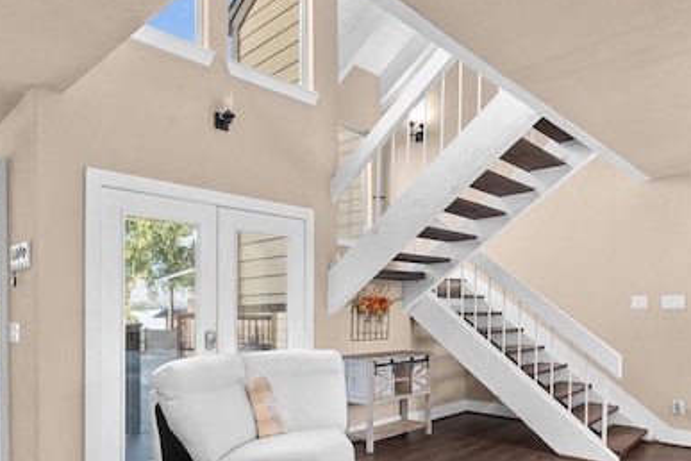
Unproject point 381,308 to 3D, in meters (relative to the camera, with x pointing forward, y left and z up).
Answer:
(5.39, -0.31, -0.73)

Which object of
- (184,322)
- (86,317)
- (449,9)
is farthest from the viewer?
(184,322)

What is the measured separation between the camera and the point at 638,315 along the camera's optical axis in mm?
5789

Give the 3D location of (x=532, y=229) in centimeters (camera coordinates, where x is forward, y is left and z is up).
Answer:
(648, -196, -1)

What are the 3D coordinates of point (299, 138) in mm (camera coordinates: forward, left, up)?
(4913, 406, 763)

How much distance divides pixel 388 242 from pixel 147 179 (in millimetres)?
1913

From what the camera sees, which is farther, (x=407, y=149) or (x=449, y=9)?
(x=407, y=149)

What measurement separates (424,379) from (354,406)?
2.29ft

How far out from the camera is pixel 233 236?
4244 millimetres

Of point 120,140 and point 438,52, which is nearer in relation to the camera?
point 120,140

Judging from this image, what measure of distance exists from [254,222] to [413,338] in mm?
2619

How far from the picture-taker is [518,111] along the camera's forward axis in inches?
156

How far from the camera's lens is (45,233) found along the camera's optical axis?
3.13 meters

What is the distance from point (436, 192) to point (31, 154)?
107 inches

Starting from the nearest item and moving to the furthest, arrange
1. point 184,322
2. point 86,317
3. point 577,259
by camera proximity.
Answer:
1. point 86,317
2. point 184,322
3. point 577,259

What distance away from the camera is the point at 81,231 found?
3316 mm

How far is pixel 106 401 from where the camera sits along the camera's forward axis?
132 inches

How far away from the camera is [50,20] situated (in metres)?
2.38

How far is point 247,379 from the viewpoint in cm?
357

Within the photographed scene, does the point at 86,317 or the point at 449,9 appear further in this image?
the point at 86,317

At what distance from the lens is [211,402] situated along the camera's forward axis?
3.24m

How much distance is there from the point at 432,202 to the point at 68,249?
2.53 m

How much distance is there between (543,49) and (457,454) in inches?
130
